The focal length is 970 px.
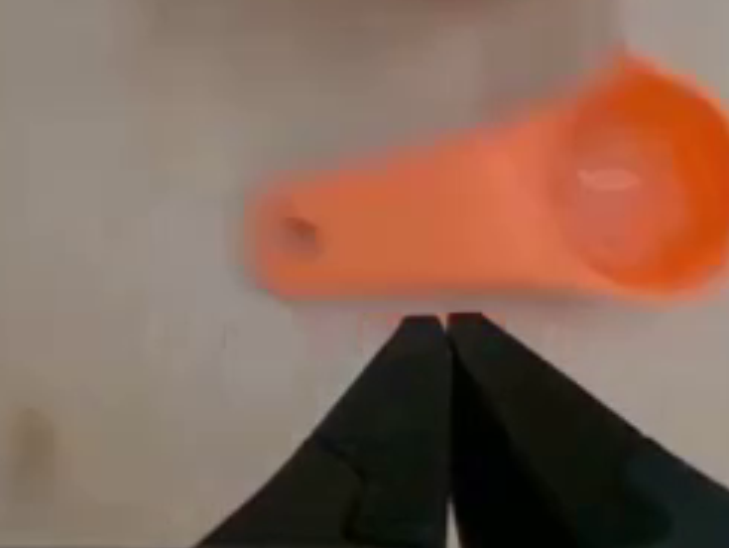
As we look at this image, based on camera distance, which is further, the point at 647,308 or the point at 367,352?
the point at 647,308

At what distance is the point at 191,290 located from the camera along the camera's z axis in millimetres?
238

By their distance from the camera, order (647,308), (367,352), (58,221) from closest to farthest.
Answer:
(58,221)
(367,352)
(647,308)

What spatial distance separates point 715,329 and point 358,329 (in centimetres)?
10.9

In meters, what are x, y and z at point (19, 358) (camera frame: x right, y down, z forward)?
(-0.081, 0.019, 0.224)

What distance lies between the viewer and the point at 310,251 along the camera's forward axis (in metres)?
0.241

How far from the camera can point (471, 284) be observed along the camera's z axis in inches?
9.32

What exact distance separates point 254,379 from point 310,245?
1.42 inches

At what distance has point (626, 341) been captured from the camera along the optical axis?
0.274 meters

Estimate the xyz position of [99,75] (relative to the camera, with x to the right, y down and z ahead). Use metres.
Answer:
(-0.066, -0.049, 0.234)

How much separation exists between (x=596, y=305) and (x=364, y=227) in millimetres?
77

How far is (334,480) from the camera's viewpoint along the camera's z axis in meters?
0.068

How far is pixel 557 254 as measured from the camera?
0.238 meters

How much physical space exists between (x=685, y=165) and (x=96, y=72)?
6.25 inches

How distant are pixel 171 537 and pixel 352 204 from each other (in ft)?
0.296

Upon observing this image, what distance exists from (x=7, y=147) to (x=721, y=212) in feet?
0.599

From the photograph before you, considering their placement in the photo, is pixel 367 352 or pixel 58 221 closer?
pixel 58 221

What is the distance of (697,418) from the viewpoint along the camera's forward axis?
0.916ft

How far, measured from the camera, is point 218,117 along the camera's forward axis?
0.243m

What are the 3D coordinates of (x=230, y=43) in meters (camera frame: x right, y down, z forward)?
(-0.035, -0.060, 0.246)

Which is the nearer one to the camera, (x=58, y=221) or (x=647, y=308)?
(x=58, y=221)

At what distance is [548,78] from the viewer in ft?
0.897

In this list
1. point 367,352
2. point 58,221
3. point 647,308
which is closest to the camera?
point 58,221
